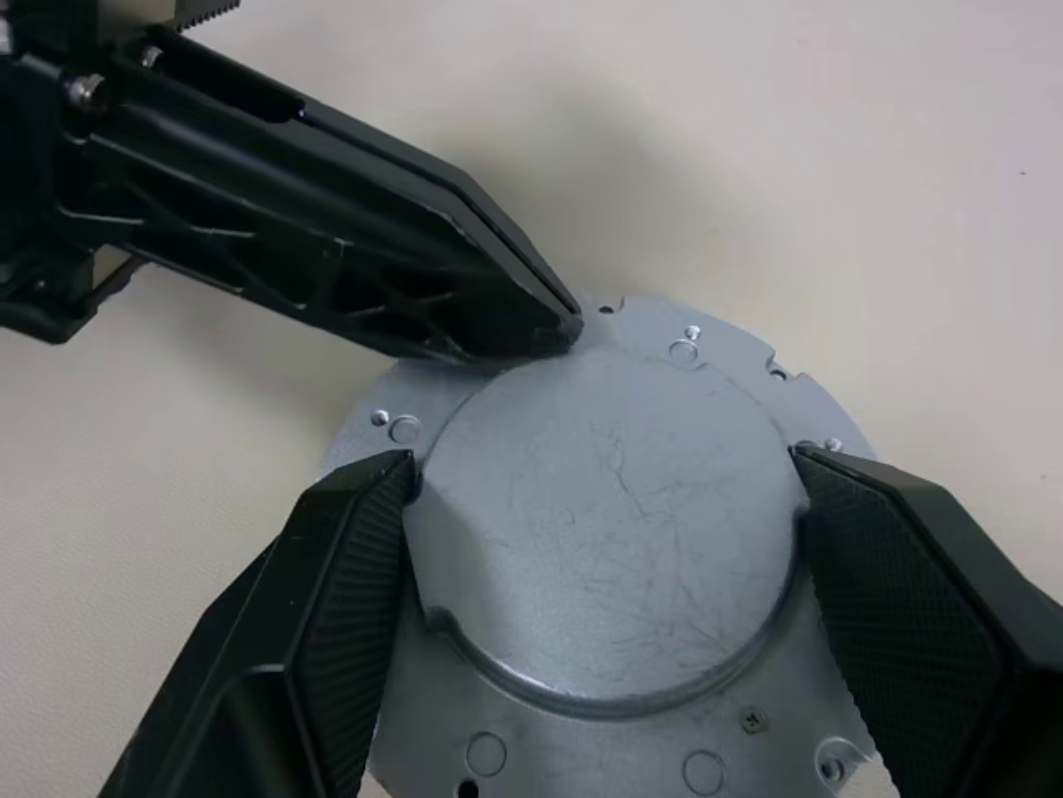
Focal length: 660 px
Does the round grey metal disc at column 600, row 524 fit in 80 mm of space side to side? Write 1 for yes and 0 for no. 1
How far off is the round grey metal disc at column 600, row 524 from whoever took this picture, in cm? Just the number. 9.1
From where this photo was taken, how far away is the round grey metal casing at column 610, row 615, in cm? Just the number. 8.4
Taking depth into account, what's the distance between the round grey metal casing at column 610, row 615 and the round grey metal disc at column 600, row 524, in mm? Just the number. 12
